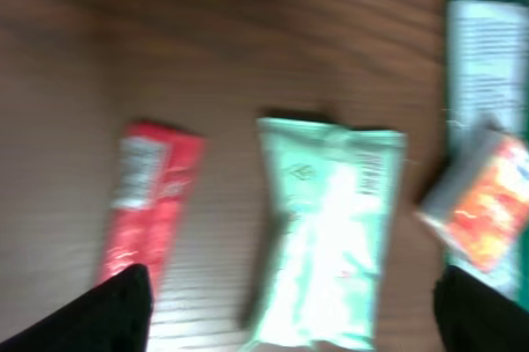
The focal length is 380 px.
My fingers vs the red snack bag seen at (162, 151): how far apart, left to right?
A: left: 0.062 metres
B: right: 0.062 metres
A: left: 0.062 metres
tcp to the red snack bag seen at (162, 151) along the approach axis, how far
A: 0.095 metres
B: 0.158 metres
A: 0.095 metres
Estimate how far from the lens the mint packet seen at (335, 165) is.
A: 0.310 metres
B: 0.484 metres
C: 0.198 metres
D: 0.127 metres
C: 0.198 metres
Could you work out how far sideways the hand needs to shift to line up with the mint packet seen at (335, 165)?
A: right: 0.024 metres
B: left: 0.024 metres
A: right: 0.024 metres
